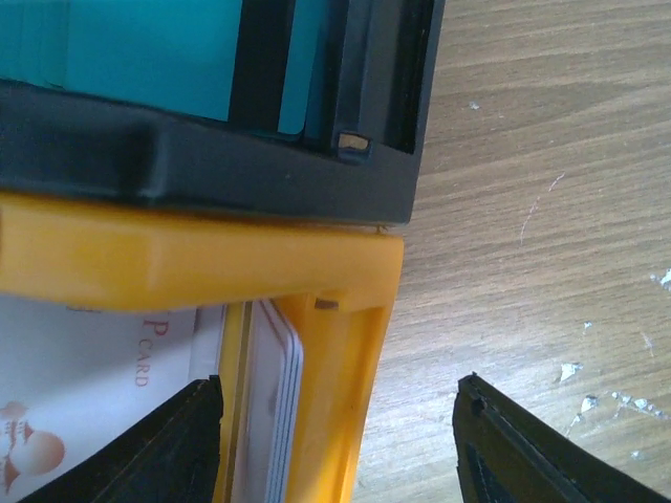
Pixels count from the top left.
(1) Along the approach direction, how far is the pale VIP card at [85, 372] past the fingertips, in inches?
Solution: 0.5 inches
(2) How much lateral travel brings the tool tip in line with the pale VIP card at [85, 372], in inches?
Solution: 2.6 inches left
